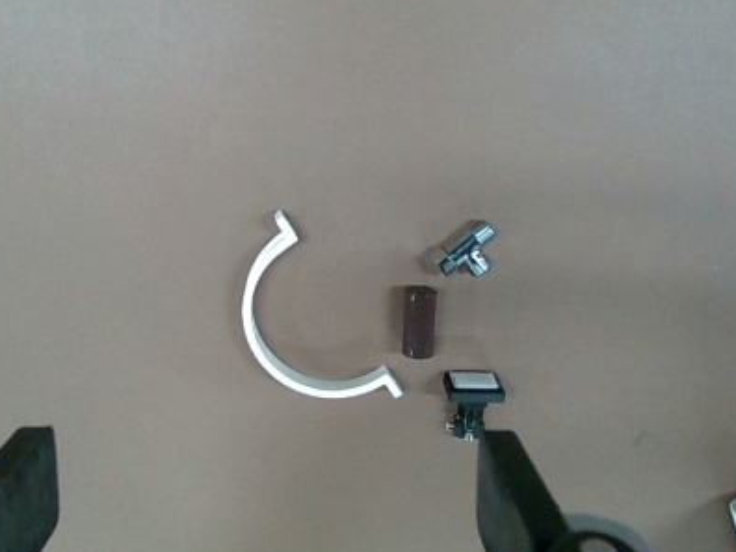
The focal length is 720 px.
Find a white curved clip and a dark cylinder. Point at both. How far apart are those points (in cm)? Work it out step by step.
White curved clip: pixel (292, 378), depth ≈ 65.6 cm
Dark cylinder: pixel (420, 298), depth ≈ 63.7 cm
Gap in the image plane ≈ 13.6 cm
Depth gap = 65.6 − 63.7 = 1.9 cm
Straight-line distance = √(gap in the image plane² + depth gap²) = √(13.6² + 1.9²) = 13.7 cm
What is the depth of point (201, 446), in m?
0.680
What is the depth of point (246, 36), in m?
0.622
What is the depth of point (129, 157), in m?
0.636
